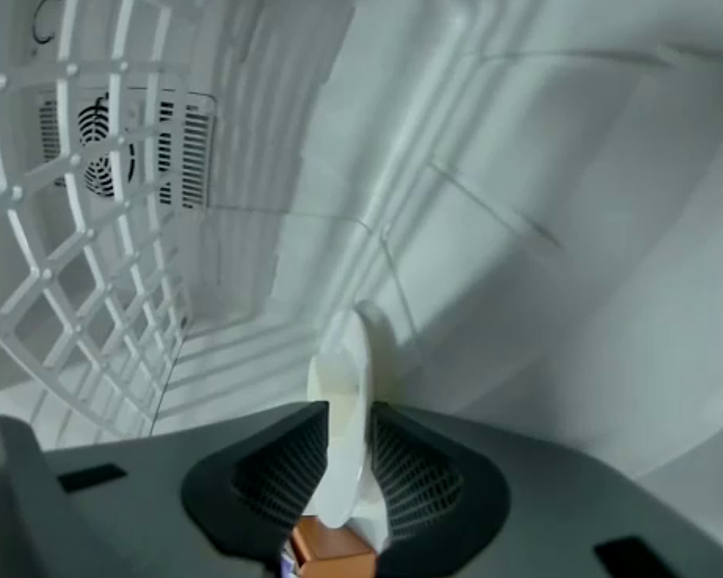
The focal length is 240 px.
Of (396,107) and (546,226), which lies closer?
(546,226)

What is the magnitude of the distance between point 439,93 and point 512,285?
0.136m

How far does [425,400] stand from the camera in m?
0.094

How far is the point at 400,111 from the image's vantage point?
14.6 centimetres

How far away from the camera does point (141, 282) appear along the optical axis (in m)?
0.127

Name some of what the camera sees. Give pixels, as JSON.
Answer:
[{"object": "white plate", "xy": [353, 365]}]

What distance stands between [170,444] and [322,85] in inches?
8.03

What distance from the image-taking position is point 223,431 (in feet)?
0.213

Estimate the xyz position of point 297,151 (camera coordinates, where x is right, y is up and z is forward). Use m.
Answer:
(-0.048, 0.105, 0.161)

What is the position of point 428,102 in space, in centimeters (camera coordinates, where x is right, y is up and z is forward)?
(4.6, 12.5, 13.1)

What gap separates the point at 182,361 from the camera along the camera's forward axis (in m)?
0.205

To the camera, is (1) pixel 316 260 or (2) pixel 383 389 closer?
(2) pixel 383 389

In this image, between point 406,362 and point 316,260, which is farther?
point 316,260

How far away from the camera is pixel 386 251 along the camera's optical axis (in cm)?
15.9

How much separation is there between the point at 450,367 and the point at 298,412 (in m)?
0.065

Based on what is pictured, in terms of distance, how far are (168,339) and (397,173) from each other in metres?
0.250

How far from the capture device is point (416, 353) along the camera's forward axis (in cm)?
10.6

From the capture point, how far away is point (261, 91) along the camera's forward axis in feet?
0.417
